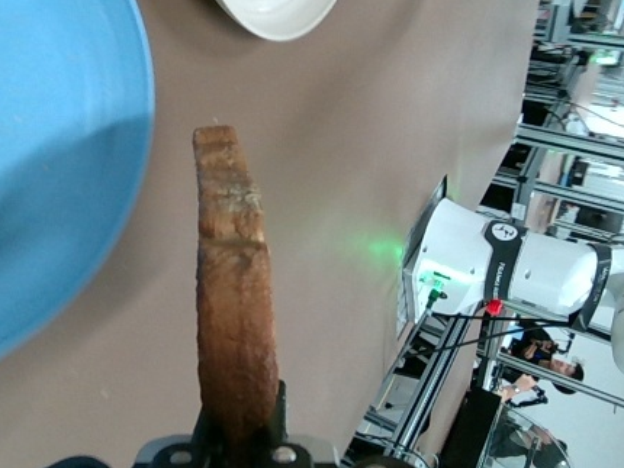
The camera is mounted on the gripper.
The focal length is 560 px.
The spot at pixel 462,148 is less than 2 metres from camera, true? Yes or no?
yes
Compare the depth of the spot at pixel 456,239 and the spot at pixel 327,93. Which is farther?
spot at pixel 456,239
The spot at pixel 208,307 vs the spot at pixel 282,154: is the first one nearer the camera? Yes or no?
yes
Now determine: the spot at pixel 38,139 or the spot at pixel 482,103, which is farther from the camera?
spot at pixel 482,103
